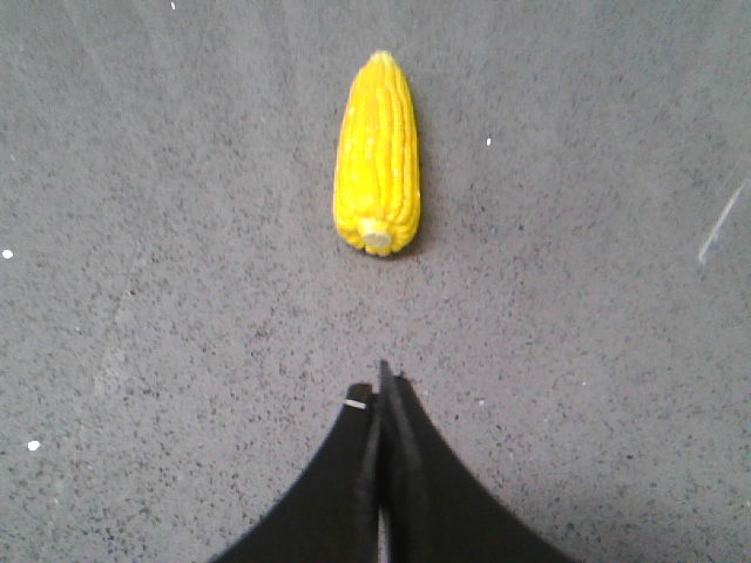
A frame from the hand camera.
- gap between jaw tips and the corn @ x=377, y=176 (cm)?
- 22.3 centimetres.
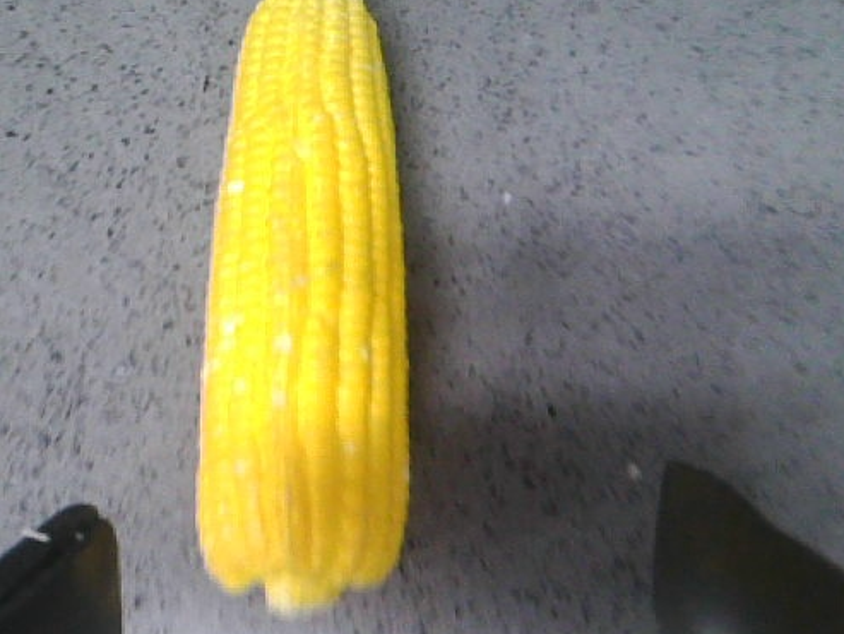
- gap between jaw tips and the corn @ x=303, y=413 (cm)?
- 7.7 centimetres.
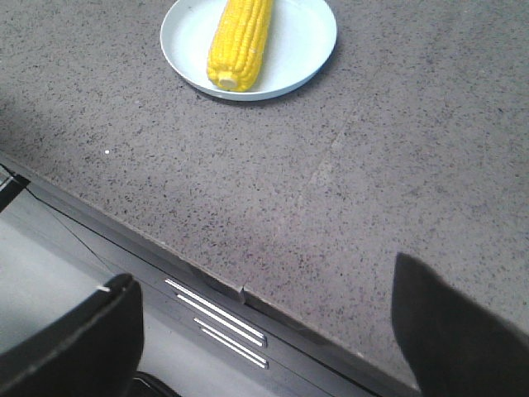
- gap between jaw tips and the corn @ x=240, y=40 (cm)?
- 31.3 centimetres.
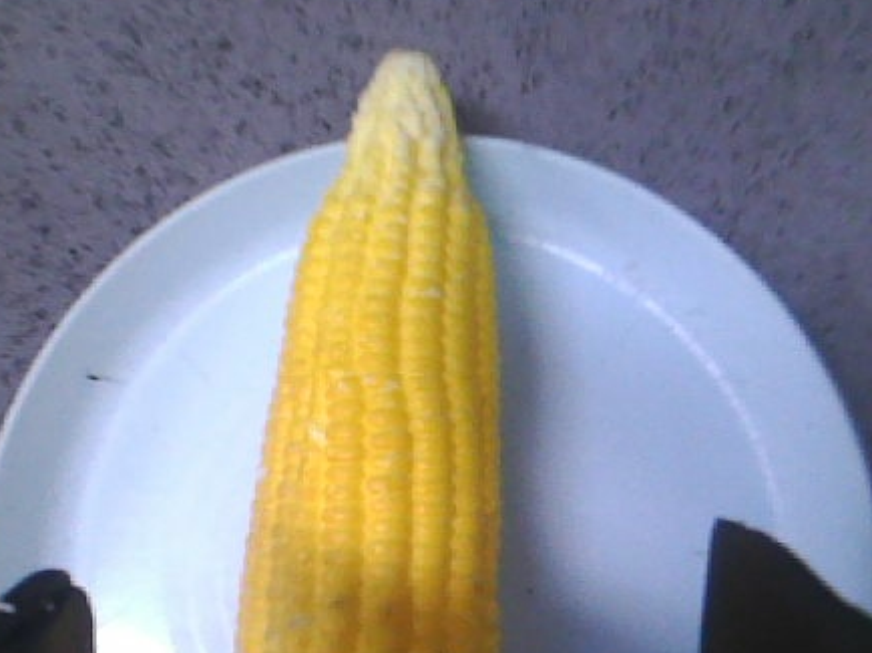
- gap between jaw tips and the plate @ x=670, y=402 (cm)?
- 11.5 centimetres.
